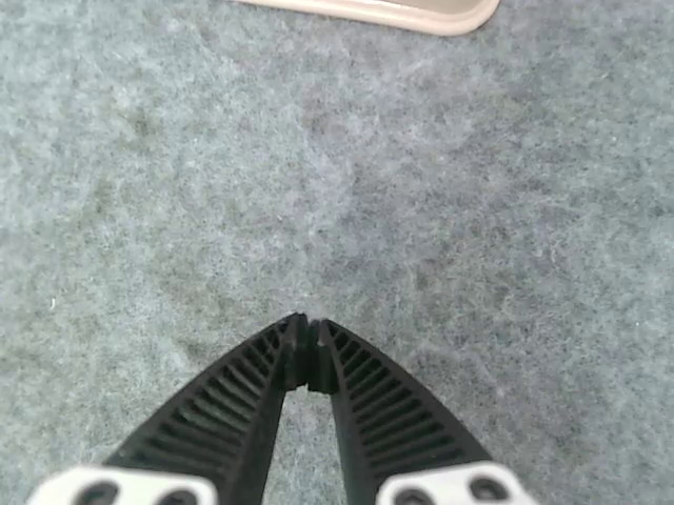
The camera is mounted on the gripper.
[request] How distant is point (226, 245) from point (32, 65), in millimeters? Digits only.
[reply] 107
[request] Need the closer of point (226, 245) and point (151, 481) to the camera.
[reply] point (151, 481)
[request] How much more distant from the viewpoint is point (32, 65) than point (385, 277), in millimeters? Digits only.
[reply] 26
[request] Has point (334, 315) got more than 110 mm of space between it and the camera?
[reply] Yes
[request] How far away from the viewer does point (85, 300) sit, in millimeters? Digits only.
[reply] 161
